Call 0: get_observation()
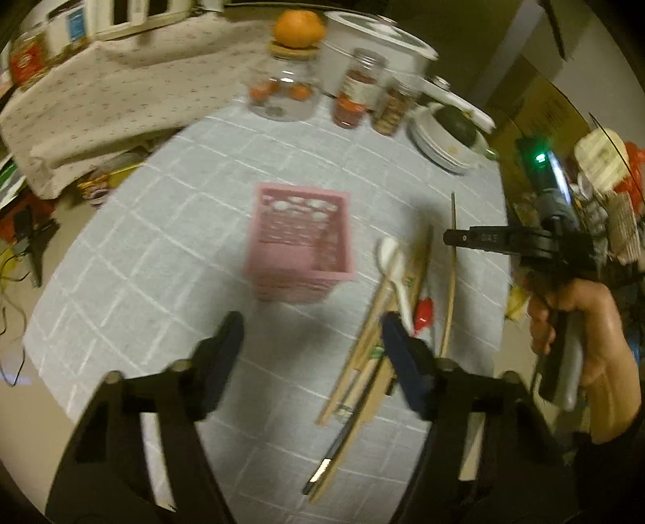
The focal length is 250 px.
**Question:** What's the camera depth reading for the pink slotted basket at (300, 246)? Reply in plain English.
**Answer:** Close to 0.279m.

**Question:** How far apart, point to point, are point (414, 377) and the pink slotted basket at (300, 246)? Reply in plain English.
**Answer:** ~0.216m

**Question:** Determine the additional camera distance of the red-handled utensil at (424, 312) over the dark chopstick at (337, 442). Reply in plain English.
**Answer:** Looks like 0.079m.

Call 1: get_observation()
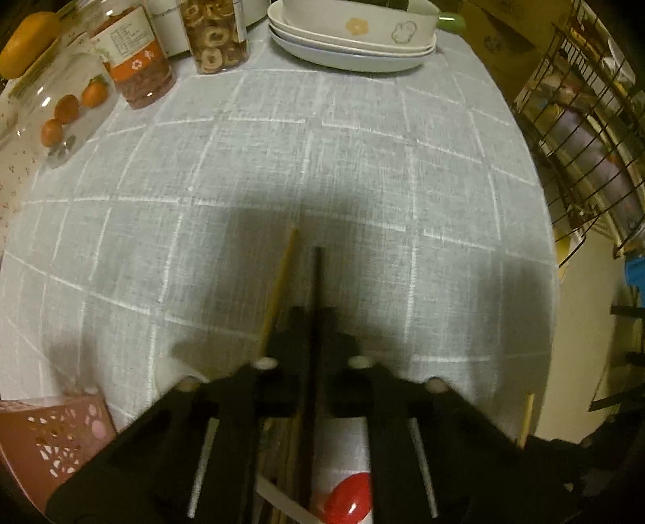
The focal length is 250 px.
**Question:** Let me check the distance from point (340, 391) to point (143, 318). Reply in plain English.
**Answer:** Estimated: 0.118m.

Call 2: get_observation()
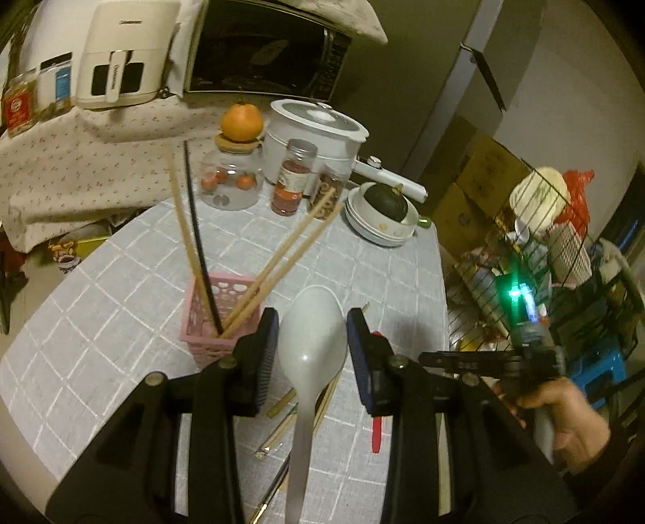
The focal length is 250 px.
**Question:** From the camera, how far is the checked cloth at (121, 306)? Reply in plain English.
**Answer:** 0.255m.

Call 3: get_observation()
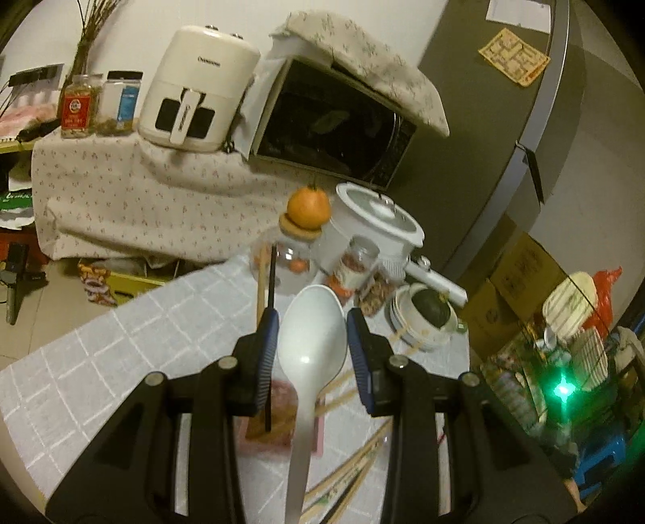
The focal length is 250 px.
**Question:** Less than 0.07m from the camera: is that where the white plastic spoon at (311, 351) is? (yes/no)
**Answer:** no

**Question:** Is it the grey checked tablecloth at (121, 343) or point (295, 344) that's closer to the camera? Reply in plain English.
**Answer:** Point (295, 344).

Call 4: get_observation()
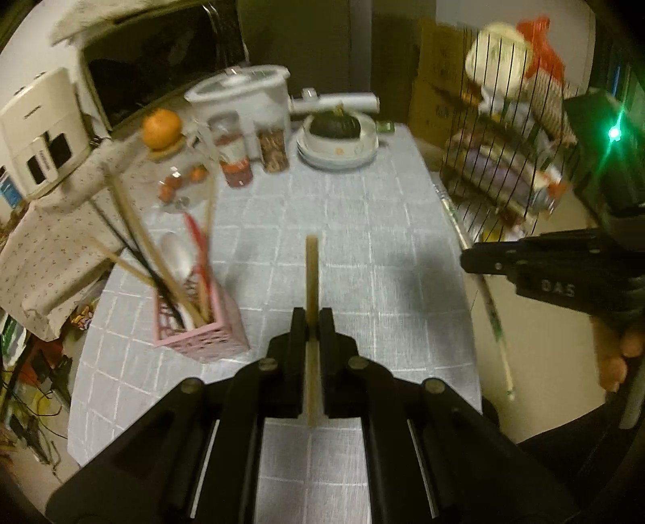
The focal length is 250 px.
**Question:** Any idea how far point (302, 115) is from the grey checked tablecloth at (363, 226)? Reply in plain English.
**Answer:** Close to 0.393m.

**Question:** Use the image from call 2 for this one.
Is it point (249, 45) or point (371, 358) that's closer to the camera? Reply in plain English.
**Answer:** I'd say point (371, 358).

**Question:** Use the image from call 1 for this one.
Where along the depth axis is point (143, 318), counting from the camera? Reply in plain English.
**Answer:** Around 0.118m.

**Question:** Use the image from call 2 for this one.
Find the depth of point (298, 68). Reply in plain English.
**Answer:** Depth: 0.526m.

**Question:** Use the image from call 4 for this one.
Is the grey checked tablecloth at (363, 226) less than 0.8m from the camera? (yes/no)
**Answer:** yes

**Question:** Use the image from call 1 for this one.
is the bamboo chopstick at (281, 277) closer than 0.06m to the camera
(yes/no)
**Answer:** no

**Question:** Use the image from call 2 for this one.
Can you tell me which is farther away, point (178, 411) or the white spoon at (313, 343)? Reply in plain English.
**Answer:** Probably the white spoon at (313, 343).

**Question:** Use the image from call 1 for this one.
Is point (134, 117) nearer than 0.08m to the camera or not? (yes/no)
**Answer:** no

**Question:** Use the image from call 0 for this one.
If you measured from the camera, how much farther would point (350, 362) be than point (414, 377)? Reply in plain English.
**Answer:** By about 0.161m.

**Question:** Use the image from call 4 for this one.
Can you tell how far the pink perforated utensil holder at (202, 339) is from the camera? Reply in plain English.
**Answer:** Approximately 0.212m.

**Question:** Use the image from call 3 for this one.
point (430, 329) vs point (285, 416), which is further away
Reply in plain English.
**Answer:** The farther one is point (430, 329).

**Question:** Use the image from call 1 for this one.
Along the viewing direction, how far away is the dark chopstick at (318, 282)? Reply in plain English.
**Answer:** Somewhere near 0.127m.

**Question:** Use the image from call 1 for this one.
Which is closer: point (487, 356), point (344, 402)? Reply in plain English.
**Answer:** Point (344, 402), by the look of it.

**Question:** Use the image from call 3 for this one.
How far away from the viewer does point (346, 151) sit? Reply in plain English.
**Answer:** About 0.601m from the camera.

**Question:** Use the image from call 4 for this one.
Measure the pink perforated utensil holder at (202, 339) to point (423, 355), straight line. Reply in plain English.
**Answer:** About 0.251m apart.

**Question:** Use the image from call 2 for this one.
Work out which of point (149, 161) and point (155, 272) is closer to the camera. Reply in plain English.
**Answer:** The nearer one is point (155, 272).

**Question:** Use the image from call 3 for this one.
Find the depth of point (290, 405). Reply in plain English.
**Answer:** Around 0.228m.

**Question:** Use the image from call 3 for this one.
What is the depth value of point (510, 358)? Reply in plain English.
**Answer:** Looks like 0.456m.

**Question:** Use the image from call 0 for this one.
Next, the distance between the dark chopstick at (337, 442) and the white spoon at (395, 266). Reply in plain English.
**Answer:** Somewhere around 0.216m.

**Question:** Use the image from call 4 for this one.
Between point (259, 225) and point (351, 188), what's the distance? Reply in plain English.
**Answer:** It's about 0.182m.

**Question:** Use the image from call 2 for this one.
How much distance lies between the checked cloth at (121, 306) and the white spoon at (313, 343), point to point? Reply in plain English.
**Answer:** It comes to 0.291m.

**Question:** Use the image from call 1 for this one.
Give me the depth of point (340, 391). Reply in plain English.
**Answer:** About 0.070m from the camera.

